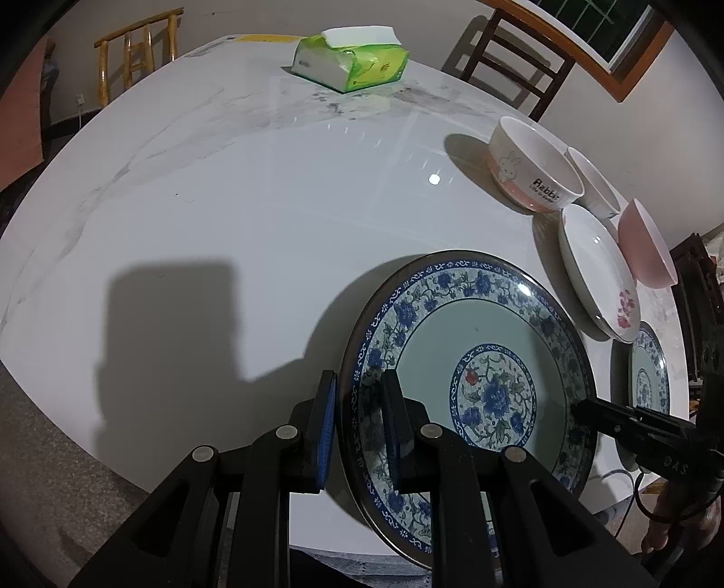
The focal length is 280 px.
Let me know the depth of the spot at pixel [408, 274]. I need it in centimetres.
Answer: 14.8
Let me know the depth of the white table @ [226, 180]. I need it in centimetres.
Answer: 17.4
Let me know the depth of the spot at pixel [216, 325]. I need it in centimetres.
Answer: 13.7
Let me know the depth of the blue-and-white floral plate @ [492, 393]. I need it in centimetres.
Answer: 15.0
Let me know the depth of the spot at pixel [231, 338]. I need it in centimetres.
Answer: 13.6
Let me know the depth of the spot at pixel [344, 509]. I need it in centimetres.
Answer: 11.6
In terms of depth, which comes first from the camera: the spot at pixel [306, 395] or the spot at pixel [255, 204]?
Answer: spot at pixel [306, 395]
